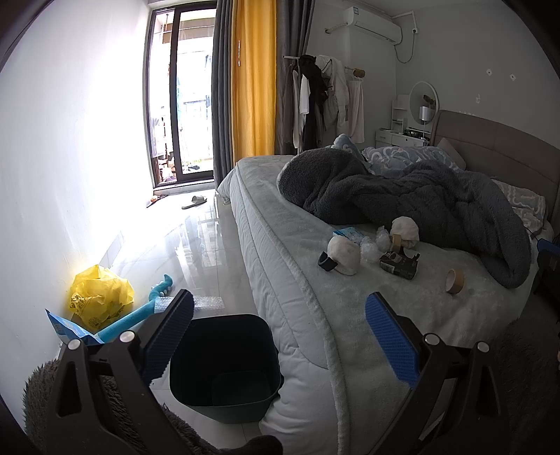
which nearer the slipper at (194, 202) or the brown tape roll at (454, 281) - The brown tape roll
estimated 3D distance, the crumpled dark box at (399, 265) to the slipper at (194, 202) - 1805mm
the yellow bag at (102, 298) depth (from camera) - 643mm
